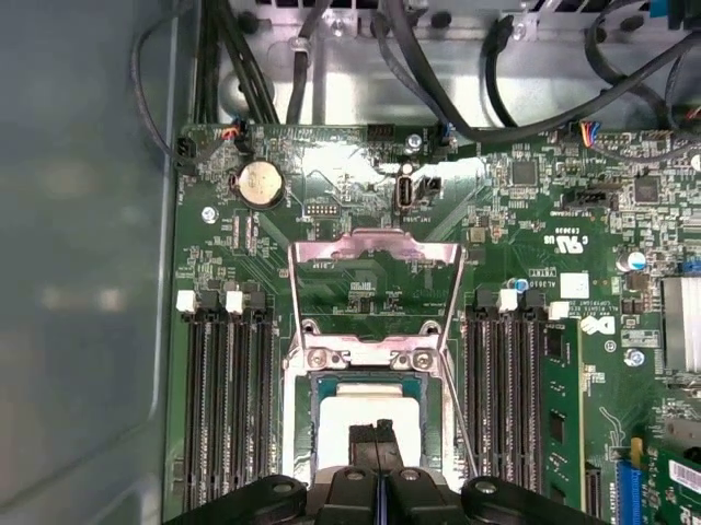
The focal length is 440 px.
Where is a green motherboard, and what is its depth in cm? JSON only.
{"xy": [565, 240], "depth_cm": 20.1}
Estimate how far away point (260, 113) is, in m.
0.215
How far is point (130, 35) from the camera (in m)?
0.164
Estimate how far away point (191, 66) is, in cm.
22.0
